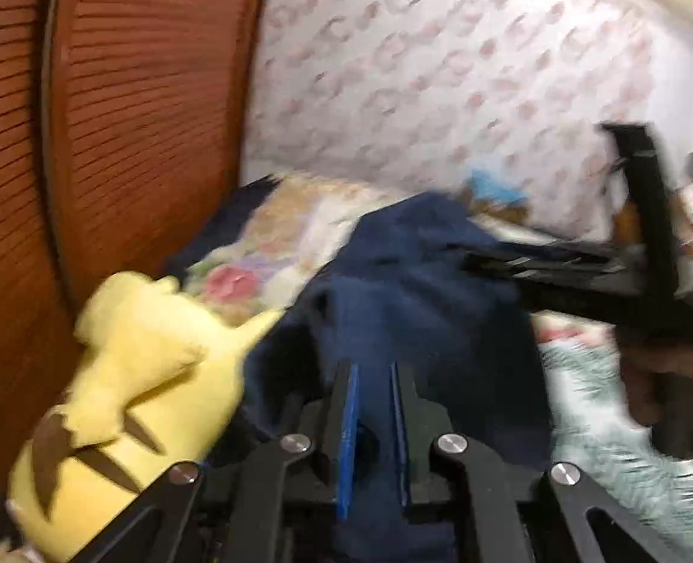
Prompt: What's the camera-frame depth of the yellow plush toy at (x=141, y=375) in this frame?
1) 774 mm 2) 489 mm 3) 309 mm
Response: 3) 309 mm

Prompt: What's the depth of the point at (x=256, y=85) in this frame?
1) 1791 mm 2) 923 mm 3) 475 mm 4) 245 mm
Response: 1) 1791 mm

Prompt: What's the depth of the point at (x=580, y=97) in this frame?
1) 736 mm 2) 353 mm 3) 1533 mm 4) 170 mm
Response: 3) 1533 mm

